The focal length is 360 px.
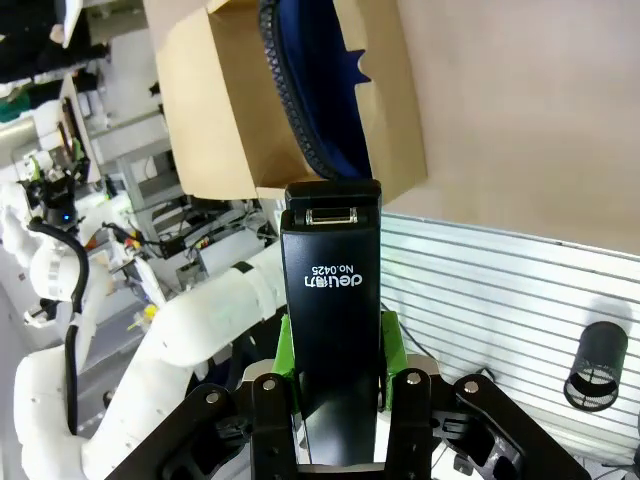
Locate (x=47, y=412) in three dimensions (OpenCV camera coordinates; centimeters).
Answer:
(-47.6, 28.7, 45.8)

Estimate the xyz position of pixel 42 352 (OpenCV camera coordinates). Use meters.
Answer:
(-0.540, 0.203, 0.539)

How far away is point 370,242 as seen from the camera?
9.7 centimetres

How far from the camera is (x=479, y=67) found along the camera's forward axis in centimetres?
25.9

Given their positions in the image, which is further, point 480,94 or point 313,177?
point 313,177

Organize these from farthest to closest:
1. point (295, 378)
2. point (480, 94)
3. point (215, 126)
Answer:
point (215, 126) > point (480, 94) > point (295, 378)

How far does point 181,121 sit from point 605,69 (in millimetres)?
510

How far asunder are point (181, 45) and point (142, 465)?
0.474 meters

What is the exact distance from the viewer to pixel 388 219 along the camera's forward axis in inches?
24.11

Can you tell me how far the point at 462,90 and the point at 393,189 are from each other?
0.110 m

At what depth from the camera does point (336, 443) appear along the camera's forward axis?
11.8cm

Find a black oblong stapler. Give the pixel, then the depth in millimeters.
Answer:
(331, 301), 102 millimeters

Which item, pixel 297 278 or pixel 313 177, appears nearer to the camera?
pixel 297 278

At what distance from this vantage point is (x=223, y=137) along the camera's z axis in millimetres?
421

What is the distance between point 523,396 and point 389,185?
496 mm

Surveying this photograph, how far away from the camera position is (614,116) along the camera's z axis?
0.195m

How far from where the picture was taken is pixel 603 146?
213mm

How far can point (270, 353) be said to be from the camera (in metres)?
2.326
